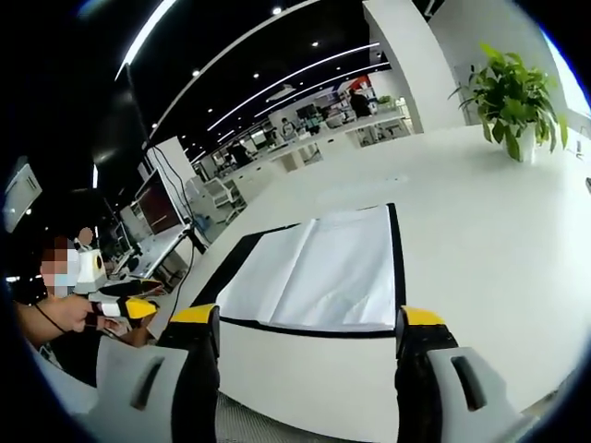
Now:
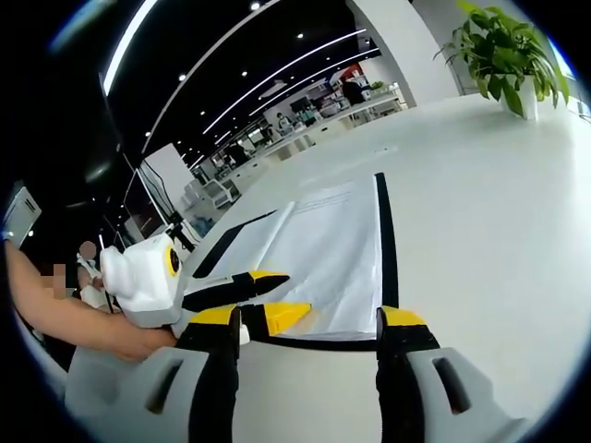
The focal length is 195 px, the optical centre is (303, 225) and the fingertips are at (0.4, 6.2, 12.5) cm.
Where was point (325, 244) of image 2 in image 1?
[348, 260]
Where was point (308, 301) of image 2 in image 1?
[339, 303]
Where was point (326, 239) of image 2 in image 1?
[349, 256]
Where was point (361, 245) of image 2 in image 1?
[378, 262]
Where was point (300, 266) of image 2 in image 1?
[329, 276]
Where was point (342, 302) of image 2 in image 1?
[367, 304]
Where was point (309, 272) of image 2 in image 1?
[338, 282]
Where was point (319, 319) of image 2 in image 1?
[350, 316]
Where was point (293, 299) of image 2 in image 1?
[326, 301]
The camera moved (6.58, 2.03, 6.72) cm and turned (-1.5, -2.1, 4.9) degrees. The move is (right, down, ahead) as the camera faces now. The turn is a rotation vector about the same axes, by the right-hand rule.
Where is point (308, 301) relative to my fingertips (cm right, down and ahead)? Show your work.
Match in image 1: (339, 303)
Lens distortion: too large to triangulate
Depth by eye: about 18.6 cm
Right of the camera: about 0.5 cm
Down from the camera: about 7.6 cm
From the fingertips = (right, down, depth) - fingertips = (0.5, 7.6, 18.6) - (0.4, 6.2, 12.5) = (0.1, 1.4, 6.1) cm
Is that point where the fingertips would close? no
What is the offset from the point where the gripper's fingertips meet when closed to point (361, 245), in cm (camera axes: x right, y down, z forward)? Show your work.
Match in image 1: (378, 262)
Lens distortion: too large to triangulate
Depth by eye: about 21.3 cm
Right of the camera: about 6.6 cm
Down from the camera: about 2.2 cm
From the fingertips = (right, down, depth) - fingertips = (6.6, 2.2, 21.3) - (0.4, 6.2, 12.5) = (6.2, -4.0, 8.8) cm
Is that point where the fingertips would close? no
